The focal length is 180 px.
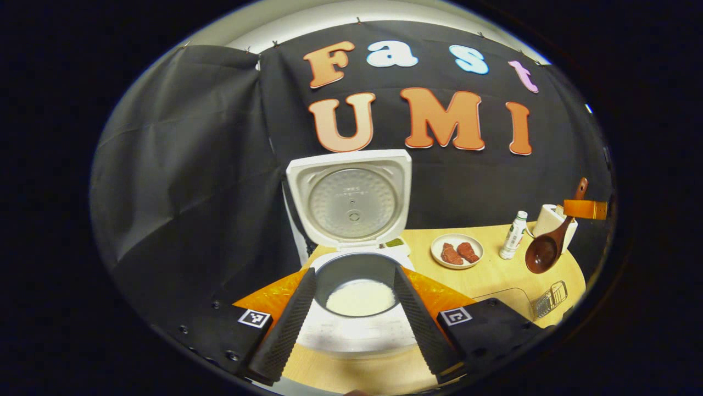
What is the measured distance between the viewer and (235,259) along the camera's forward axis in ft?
2.105

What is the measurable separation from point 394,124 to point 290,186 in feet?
1.894

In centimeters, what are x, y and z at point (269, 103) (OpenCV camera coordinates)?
(-49.3, -66.5, 82.3)

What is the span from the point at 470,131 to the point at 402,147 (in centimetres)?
33.3

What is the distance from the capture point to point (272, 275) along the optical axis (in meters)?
0.891

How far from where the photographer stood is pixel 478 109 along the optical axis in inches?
20.57

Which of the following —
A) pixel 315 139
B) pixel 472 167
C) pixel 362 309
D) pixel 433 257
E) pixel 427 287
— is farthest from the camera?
pixel 315 139

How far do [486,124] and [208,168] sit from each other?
120.9 centimetres

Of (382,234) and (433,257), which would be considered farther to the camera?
(433,257)

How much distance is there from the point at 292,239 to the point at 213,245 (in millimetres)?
643

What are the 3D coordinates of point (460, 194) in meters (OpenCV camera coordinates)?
(0.503, -0.035, 0.702)

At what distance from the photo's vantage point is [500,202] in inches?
25.19

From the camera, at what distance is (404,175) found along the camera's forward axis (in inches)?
12.52

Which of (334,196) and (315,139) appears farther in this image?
(315,139)

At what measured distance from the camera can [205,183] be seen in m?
0.514

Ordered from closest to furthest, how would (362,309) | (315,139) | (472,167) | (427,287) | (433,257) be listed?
(427,287), (362,309), (433,257), (472,167), (315,139)

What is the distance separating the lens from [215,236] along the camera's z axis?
1.818ft

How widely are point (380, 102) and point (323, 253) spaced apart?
2.601ft

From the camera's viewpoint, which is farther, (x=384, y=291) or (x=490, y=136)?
(x=490, y=136)

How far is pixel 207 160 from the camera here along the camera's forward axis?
51.8cm

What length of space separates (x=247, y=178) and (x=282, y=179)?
27.1 centimetres

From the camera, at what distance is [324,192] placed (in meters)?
0.360

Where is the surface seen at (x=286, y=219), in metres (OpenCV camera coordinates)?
(-0.431, 0.136, 1.098)
